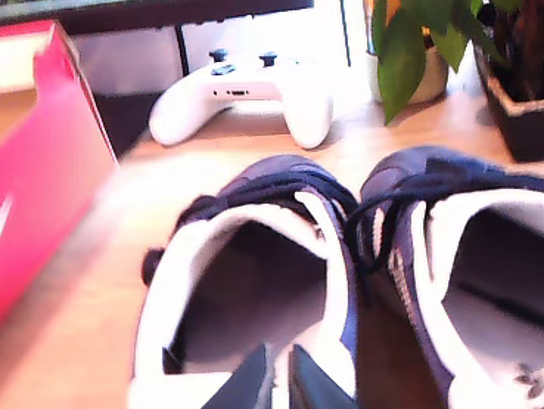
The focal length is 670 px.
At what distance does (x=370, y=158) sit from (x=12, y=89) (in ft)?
0.882

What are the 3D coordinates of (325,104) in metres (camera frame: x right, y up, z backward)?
(0.040, 0.076, -0.509)

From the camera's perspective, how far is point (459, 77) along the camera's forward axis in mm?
577

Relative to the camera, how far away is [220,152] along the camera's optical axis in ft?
1.763

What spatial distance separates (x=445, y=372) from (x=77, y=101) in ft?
1.173

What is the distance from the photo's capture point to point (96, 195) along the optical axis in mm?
514

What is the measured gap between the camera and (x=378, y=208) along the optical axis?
1.061 ft

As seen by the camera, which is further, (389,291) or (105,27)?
(105,27)

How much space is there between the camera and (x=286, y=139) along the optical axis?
0.535 metres

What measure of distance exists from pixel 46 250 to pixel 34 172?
0.052 m

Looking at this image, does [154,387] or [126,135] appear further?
[126,135]

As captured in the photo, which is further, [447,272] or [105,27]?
[105,27]

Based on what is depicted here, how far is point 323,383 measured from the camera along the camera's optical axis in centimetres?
11.0

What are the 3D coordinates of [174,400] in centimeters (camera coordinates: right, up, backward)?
(-3.0, -6.1, -20.6)

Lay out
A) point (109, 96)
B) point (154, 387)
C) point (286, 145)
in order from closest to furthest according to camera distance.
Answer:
point (154, 387)
point (286, 145)
point (109, 96)

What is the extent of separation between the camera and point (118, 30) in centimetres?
47.4

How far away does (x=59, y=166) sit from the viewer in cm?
46.0

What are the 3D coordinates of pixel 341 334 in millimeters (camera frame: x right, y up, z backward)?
(23, -44, -226)

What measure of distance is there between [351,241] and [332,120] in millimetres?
273

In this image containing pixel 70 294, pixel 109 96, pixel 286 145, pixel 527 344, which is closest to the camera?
pixel 527 344

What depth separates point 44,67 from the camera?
0.451m

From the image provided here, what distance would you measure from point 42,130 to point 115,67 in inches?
10.24

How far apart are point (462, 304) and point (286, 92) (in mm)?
263
